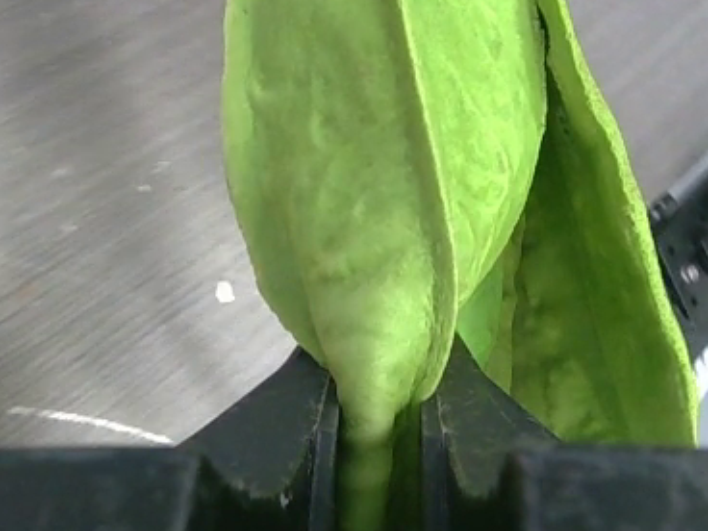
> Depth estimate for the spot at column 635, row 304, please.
5.8 inches.
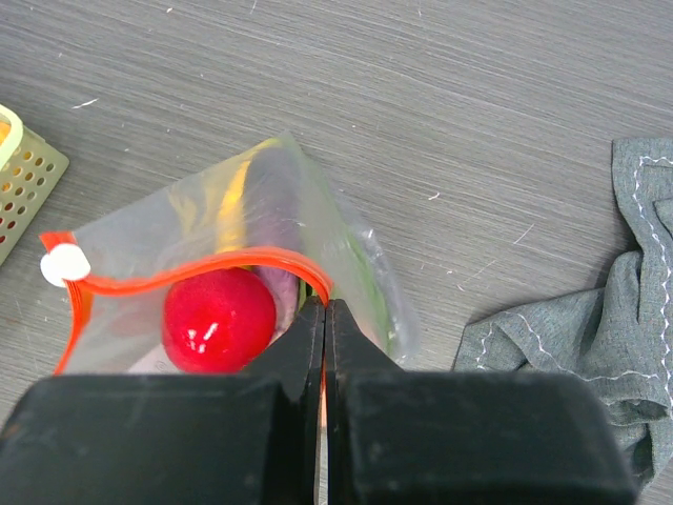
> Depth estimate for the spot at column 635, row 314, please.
14.3 inches.
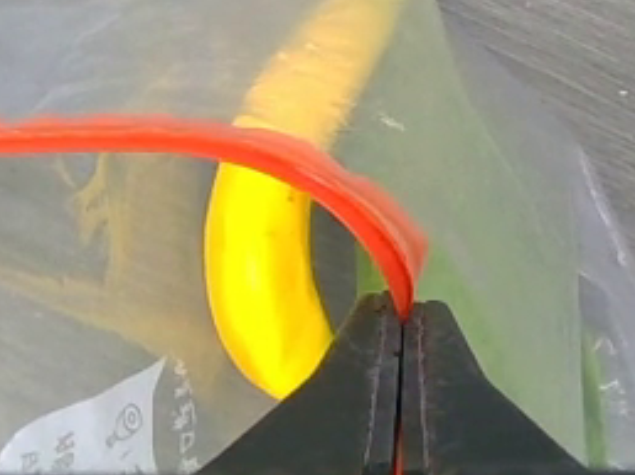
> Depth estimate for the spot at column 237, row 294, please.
11.9 inches.
